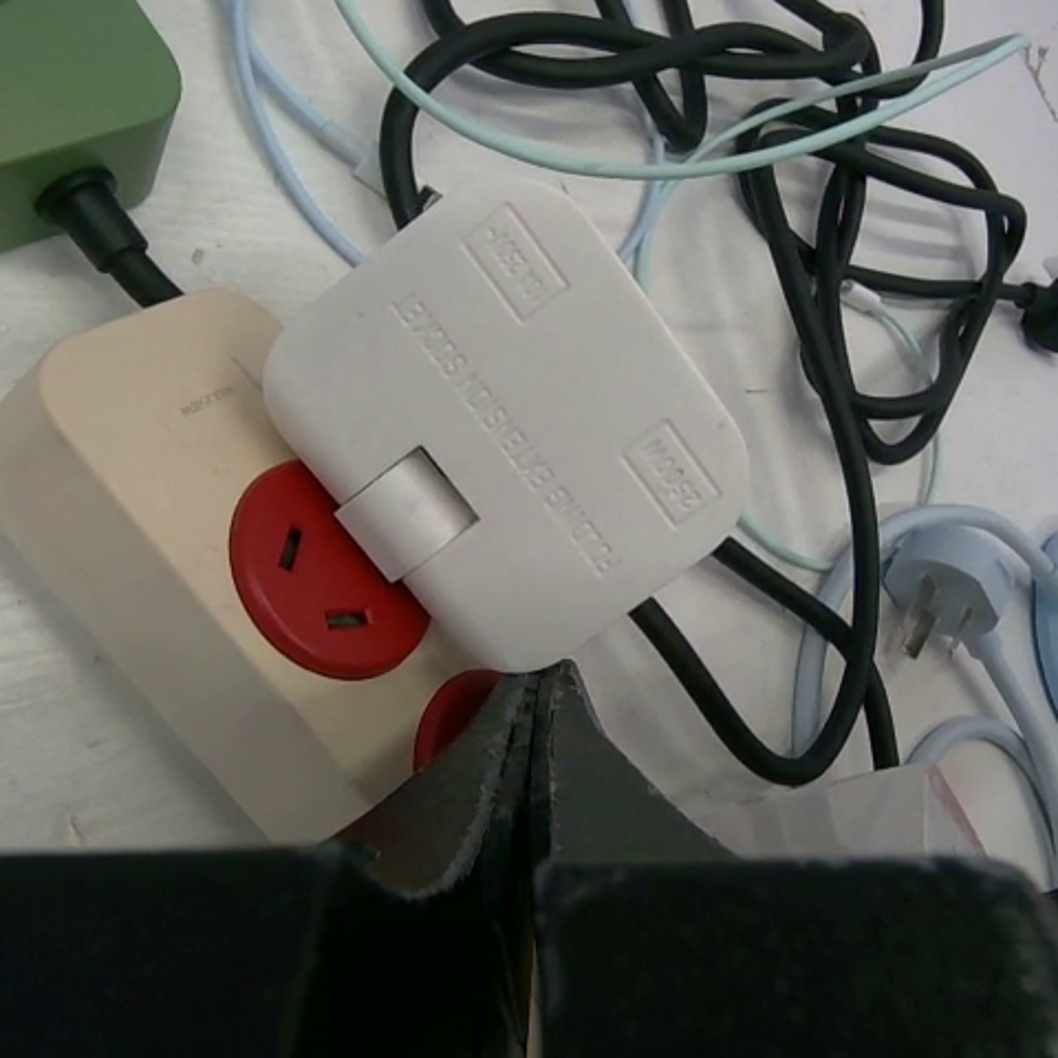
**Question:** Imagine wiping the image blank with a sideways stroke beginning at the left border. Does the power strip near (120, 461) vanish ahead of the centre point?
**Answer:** yes

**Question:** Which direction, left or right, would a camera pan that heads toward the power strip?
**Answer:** left

